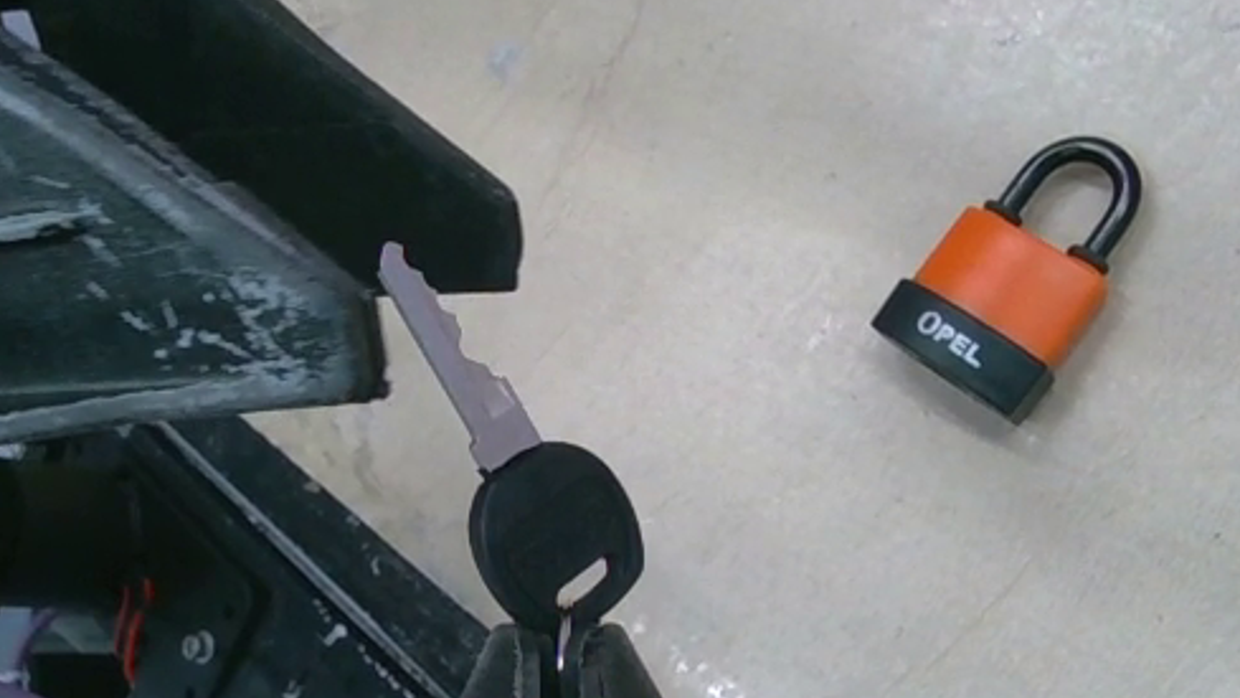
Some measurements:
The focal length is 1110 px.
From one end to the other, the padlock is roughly 2.9 in.
